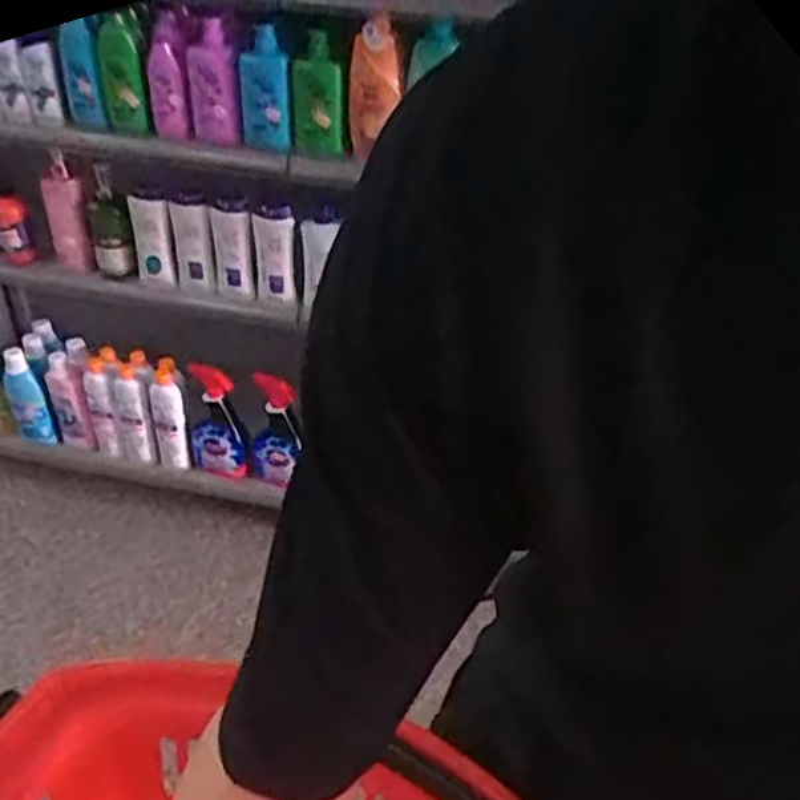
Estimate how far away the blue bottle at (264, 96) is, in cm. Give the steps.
Endpoints: (262, 23), (267, 150)
Actual size ≈ 25.1 cm
Size in the image = √((267 − 262)² + (150 − 23)²) = 127 px
Focal length ≈ 830 px
Distance from the camera = focal length × actual size ÷ size in the image = 830 × 25.1 ÷ 127 = 164.0 cm
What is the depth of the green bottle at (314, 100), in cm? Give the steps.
Endpoints: (316, 28), (320, 156)
Actual size ≈ 25.3 cm
Size in the image = √((320 − 316)² + (156 − 28)²) = 128 px
Distance from the camera = focal length × actual size ÷ size in the image = 830 × 25.3 ÷ 128 = 164.1 cm
